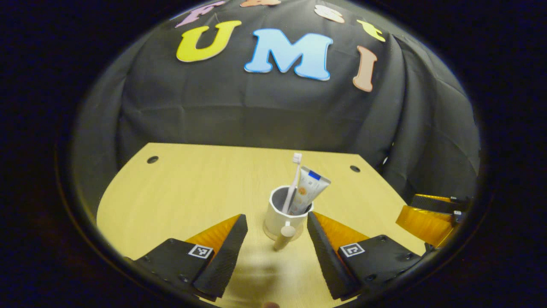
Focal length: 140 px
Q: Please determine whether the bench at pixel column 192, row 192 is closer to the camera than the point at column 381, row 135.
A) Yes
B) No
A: A) Yes
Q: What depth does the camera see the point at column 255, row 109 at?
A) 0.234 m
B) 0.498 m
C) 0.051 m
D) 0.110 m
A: B) 0.498 m
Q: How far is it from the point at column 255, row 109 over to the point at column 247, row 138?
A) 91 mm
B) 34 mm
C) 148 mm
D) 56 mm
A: C) 148 mm
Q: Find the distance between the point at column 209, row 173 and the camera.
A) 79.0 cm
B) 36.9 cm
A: B) 36.9 cm
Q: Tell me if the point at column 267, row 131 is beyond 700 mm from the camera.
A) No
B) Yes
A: A) No
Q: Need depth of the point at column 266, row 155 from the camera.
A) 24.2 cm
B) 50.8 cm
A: B) 50.8 cm
